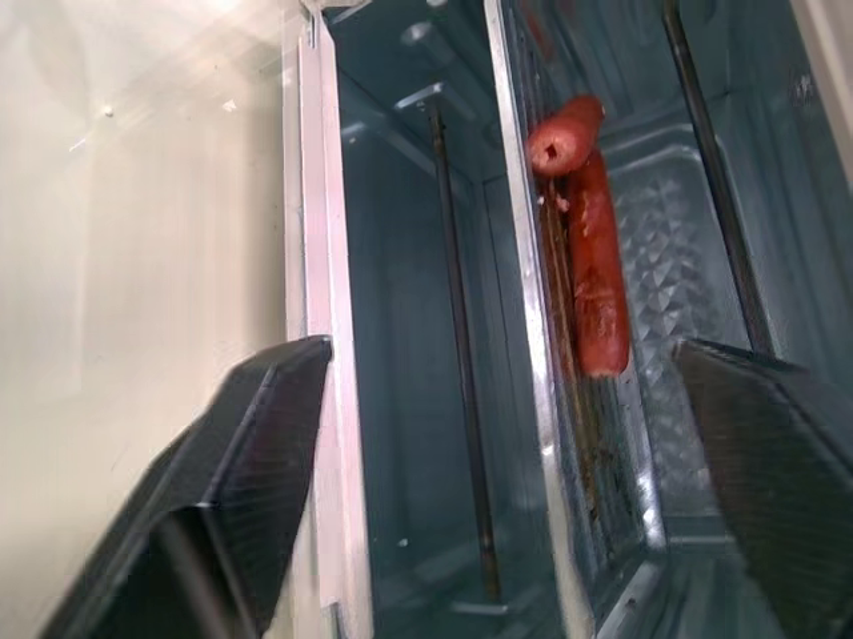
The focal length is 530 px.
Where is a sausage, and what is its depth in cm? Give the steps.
Pixel: (593, 236)
Edges: (573, 265), (620, 261)
Size in pixels = sqrt((620 - 573)^2 + (265 - 261)^2) = 47 px
True size ≈ 1.7 cm
Distance from the camera = focal length * true size / size in pixels = 530 * 1.7 / 47 = 19.2 cm
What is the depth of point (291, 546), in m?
0.074
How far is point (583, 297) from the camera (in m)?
0.182
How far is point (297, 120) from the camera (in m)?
0.174
